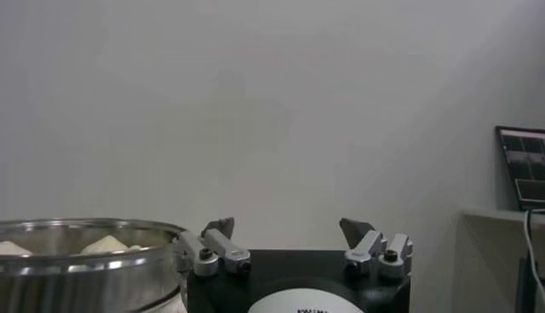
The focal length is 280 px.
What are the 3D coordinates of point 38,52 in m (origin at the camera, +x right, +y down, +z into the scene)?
(-0.502, -0.223, 0.586)

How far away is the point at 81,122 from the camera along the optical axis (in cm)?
60.1

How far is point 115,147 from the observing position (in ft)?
2.023

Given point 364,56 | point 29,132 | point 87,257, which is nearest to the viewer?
point 87,257

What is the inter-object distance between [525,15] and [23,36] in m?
1.237

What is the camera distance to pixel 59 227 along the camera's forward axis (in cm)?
49.2

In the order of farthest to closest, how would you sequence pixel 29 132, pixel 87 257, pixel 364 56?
pixel 364 56 > pixel 29 132 > pixel 87 257

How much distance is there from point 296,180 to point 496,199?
561mm

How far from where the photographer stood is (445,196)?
74.1cm

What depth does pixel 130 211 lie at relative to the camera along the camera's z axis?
62.6 centimetres

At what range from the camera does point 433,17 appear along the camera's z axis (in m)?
0.729

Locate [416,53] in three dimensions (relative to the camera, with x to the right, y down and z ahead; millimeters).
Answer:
(371, -275, 727)

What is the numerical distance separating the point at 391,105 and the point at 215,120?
449 millimetres

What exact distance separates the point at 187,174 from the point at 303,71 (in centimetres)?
37.5

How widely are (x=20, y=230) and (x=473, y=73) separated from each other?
1053 millimetres

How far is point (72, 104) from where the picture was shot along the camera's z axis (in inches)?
23.54

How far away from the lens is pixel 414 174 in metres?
0.738

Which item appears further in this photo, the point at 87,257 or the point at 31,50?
the point at 31,50

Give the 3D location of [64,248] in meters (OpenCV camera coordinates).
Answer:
(-0.379, 0.163, 0.495)

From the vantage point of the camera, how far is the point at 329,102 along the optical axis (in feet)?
2.305

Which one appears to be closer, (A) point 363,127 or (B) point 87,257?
(B) point 87,257

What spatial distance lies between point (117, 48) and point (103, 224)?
1.268 feet
